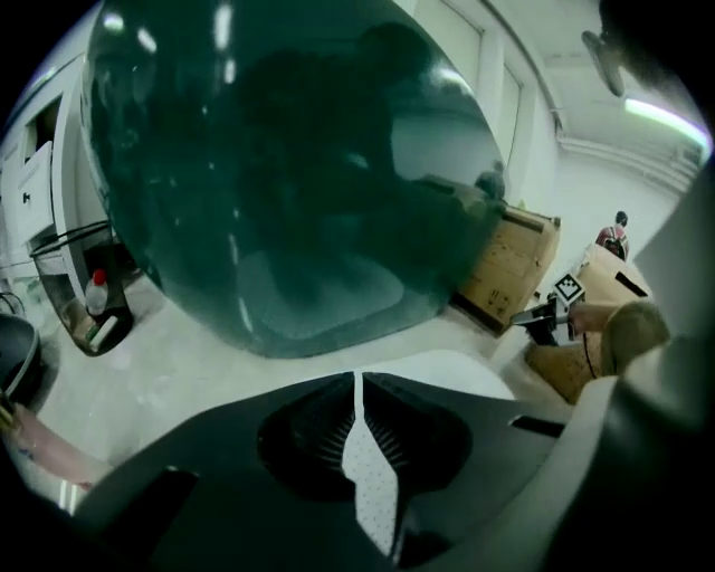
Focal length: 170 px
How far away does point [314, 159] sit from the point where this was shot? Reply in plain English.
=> Somewhere near 5.5 inches.
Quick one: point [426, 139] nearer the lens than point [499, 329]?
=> yes
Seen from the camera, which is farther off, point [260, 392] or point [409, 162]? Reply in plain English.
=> Point [260, 392] is the more distant one.
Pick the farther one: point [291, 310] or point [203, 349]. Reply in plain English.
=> Looks like point [203, 349].
